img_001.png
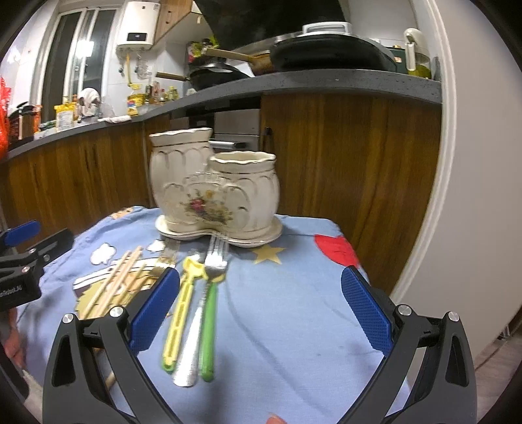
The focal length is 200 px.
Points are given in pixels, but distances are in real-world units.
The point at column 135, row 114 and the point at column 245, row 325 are 168 centimetres apart.
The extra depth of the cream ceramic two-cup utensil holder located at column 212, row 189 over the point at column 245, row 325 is 7 centimetres.
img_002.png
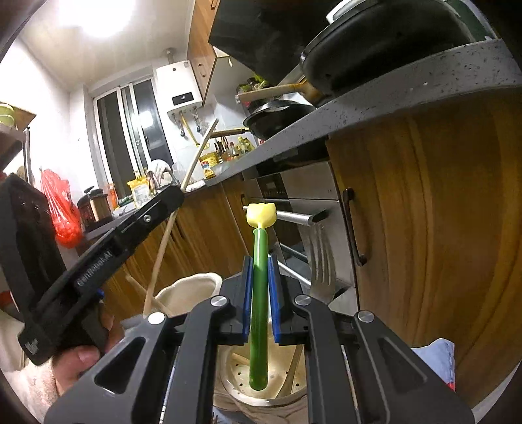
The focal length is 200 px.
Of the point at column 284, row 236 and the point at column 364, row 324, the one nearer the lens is the point at column 364, row 324.
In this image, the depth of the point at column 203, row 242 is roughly 130 centimetres.
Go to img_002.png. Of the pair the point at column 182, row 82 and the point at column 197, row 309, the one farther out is the point at column 182, row 82.
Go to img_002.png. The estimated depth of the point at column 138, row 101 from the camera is 162 centimetres.
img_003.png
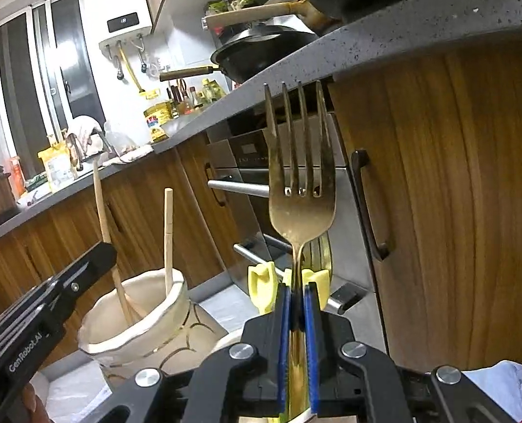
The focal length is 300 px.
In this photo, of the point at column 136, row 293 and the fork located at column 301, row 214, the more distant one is the point at column 136, row 293.
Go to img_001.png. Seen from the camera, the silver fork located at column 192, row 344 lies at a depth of 13 centimetres.
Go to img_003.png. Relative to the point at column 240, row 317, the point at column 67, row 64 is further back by 33 centimetres.
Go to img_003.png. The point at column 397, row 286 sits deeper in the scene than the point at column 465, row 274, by 12 centimetres.
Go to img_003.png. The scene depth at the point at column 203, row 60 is 156 centimetres.
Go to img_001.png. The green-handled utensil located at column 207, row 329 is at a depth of 15 centimetres.
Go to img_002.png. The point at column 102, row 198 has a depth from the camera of 118 centimetres.
